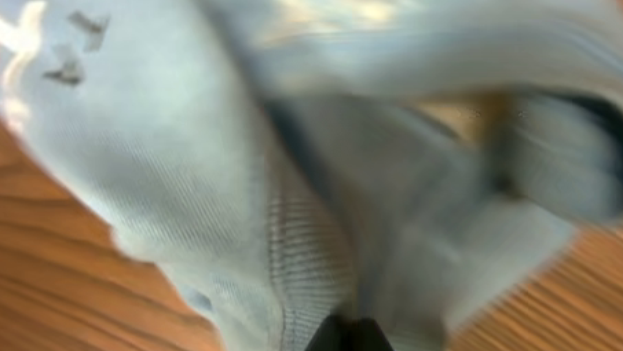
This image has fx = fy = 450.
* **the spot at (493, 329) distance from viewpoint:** 0.16 meters
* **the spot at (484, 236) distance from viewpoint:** 0.15 meters
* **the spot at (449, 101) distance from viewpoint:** 0.16 meters
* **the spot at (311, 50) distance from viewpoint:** 0.16 meters
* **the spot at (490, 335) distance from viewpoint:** 0.16 meters
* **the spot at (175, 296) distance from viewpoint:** 0.20 meters
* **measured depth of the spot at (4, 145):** 0.22 meters
